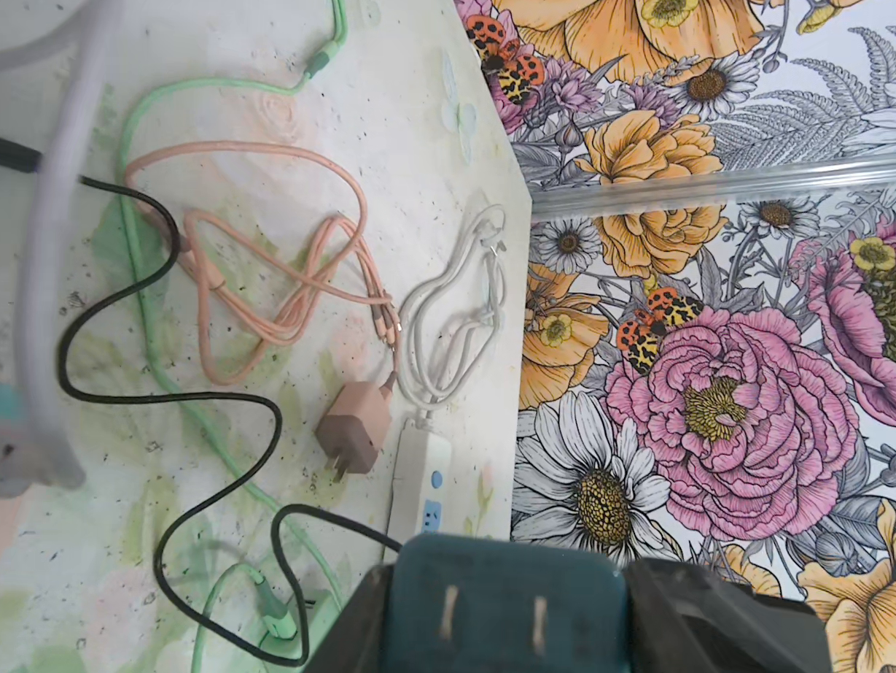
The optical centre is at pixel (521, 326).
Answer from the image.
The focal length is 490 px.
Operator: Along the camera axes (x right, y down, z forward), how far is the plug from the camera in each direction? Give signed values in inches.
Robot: (0.0, 1.7, 3.1)
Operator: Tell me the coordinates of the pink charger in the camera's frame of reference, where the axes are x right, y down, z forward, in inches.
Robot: (-4.0, 2.7, 12.6)
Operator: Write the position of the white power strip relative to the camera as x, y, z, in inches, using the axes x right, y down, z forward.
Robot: (-2.7, 5.0, 15.9)
